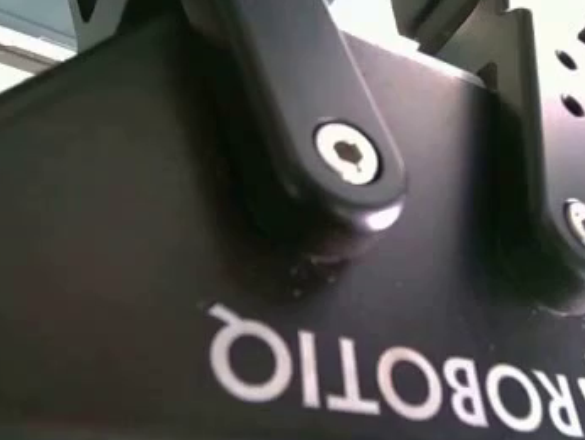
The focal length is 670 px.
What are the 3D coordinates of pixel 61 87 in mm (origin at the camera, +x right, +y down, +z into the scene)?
(-25, -15, 75)

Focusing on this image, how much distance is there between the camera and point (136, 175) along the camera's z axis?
0.072m

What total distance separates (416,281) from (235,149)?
26 mm

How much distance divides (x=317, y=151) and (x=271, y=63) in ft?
0.042

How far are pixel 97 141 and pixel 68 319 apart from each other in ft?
0.068

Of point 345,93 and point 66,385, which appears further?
point 345,93

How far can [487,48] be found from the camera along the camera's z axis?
11.8 cm

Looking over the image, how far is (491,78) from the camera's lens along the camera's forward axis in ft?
0.373

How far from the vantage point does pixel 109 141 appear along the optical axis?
0.073m

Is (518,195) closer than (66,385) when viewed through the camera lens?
No

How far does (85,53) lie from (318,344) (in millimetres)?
43

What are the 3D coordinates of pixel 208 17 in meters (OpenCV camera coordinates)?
(-0.010, -0.025, 0.082)

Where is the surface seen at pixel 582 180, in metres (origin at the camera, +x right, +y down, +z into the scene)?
(0.041, -0.006, 0.093)

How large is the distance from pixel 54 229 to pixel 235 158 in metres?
0.022

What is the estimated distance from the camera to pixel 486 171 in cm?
9.6

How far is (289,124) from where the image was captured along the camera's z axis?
0.238 feet

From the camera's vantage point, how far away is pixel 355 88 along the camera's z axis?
8.2 centimetres

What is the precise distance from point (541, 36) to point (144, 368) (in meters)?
0.087

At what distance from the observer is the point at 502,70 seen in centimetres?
11.0

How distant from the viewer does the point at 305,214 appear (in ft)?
0.228
